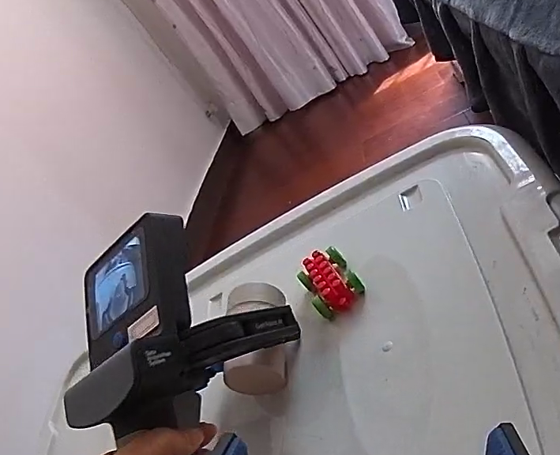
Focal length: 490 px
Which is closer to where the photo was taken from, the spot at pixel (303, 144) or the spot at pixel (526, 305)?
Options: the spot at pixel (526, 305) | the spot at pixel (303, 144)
the spot at pixel (526, 305)
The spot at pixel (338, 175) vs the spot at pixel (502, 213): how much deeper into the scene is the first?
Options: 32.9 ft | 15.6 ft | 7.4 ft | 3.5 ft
3.5 ft
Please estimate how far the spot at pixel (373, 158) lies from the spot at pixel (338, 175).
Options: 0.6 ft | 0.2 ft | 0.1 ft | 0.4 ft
0.4 ft
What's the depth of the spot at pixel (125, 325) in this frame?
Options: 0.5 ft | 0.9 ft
0.9 ft
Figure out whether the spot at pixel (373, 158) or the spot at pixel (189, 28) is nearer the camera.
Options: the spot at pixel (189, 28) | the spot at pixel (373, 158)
the spot at pixel (373, 158)
